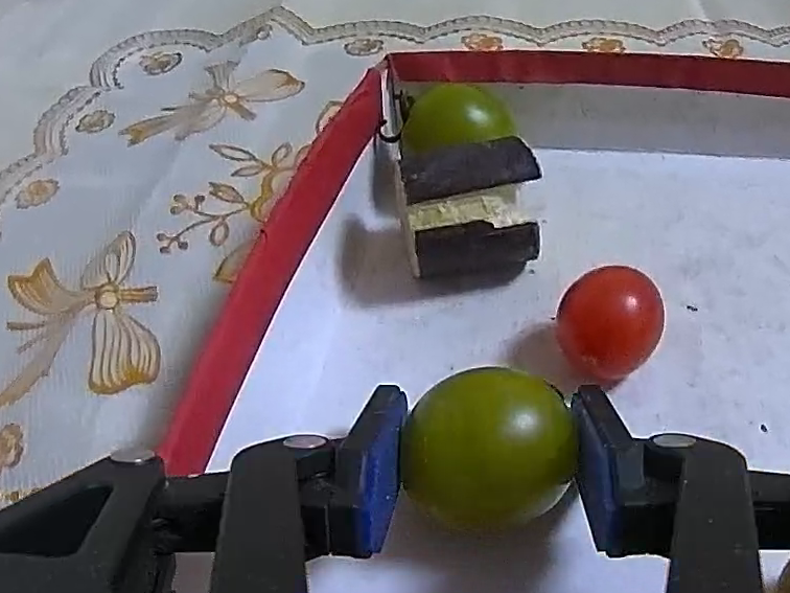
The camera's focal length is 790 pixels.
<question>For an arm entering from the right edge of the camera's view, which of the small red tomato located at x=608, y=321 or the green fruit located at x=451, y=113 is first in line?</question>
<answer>the small red tomato</answer>
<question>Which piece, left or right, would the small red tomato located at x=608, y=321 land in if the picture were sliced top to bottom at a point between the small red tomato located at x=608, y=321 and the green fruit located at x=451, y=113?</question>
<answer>right</answer>
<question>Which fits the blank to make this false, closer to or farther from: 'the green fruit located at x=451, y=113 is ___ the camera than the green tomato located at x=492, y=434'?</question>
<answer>closer to</answer>
